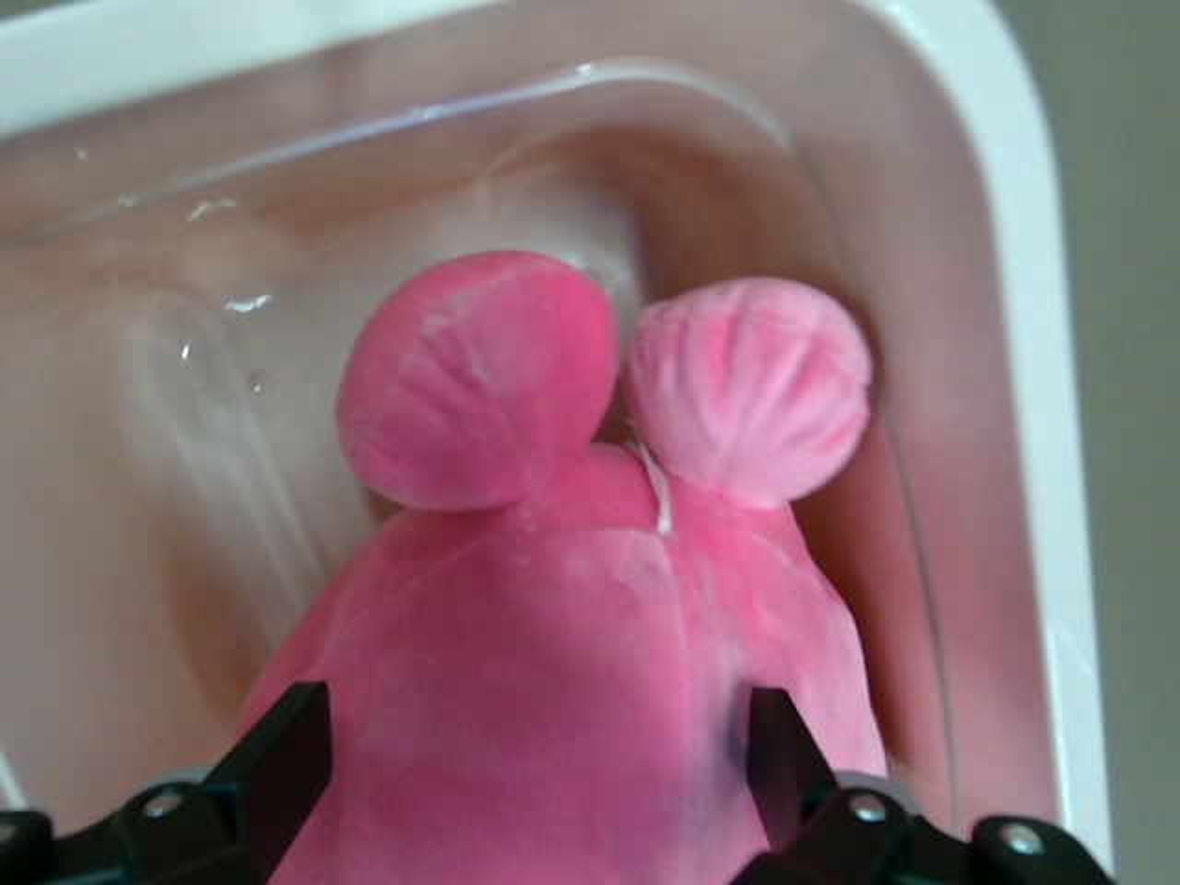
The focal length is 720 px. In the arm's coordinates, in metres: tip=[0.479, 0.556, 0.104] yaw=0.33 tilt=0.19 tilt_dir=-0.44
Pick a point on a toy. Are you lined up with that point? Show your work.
Toy: pixel (574, 629)
Spot straight below the gripper: (547, 705)
Error right in the image ≈ 0.005 m
Error up in the image ≈ 0.024 m
Image right, in the arm's axes = (cos(yaw), sin(yaw)) = (cos(0.33), sin(0.33)) = (0.946, 0.324)
Image up, in the arm's axes = (-sin(yaw), cos(yaw)) = (-0.324, 0.946)
Move = error right * image right + error up * image up = 0.005 * (0.946, 0.324) + 0.024 * (-0.324, 0.946) = (-0.003, 0.024) m
Target = tip + move = (0.479, 0.556) + (-0.003, 0.024) = (0.476, 0.580) m
Length of the move = sqrt((-0.003)^2 + 0.024^2) = 0.024 m
Lined up (within 0.02 m)? 0.024 >= 0.02, so no
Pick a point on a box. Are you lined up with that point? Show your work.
Box: pixel (1033, 369)
Spot straight below the gripper: (547, 705)
Error right in the image ≈ 0.081 m
Error up in the image ≈ 0.080 m
Image right, in the arm's axes = (cos(yaw), sin(yaw)) = (cos(0.33), sin(0.33)) = (0.946, 0.324)
Image up, in the arm's axes = (-sin(yaw), cos(yaw)) = (-0.324, 0.946)
Move = error right * image right + error up * image up = 0.081 * (0.946, 0.324) + 0.080 * (-0.324, 0.946) = (0.051, 0.102) m
Target = tip + move = (0.479, 0.556) + (0.051, 0.102) = (0.530, 0.658) m
Length of the move = sqrt(0.051^2 + 0.102^2) = 0.114 m
Lined up (within 0.02 m)? 0.114 >= 0.02, so no
